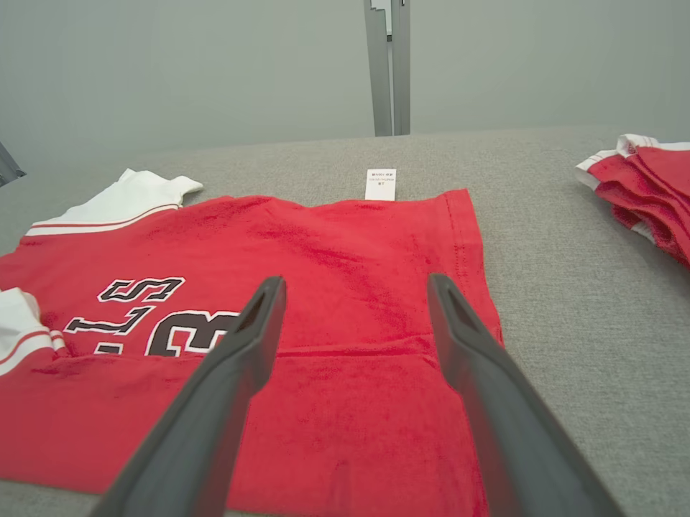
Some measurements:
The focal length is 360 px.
From the viewpoint of this photo, the garment at 328,287 is 0.244 m away.
A straight line from the garment at 328,287 to the surface at 284,425 would be 0.092 m long.
Measured in 3D, the distance from the surface at 435,161 to the surface at 448,248 is 0.161 m.
The depth of the surface at 435,161 is 0.366 m.
In camera coordinates, the surface at 685,152 has a depth of 0.253 m.
